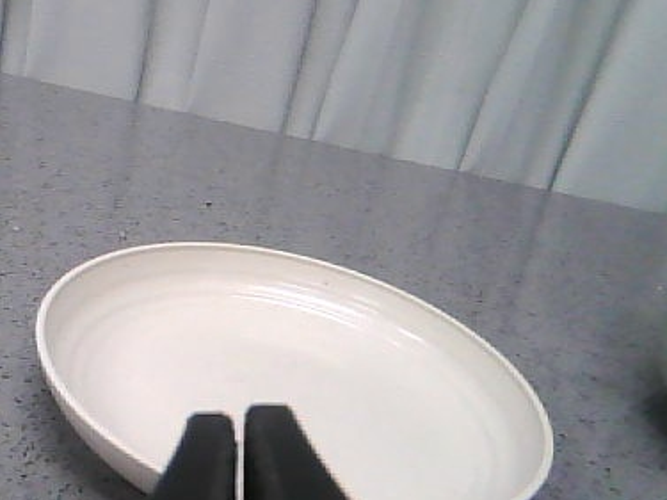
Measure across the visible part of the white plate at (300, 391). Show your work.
Real span ≈ 18.9 cm
Opposite edges: (35, 327), (552, 453)
Span in pixels = sqrt((552 - 35)^2 + (453 - 327)^2) = 532 px
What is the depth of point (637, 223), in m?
0.733
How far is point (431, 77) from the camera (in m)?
0.756
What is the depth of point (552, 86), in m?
0.747
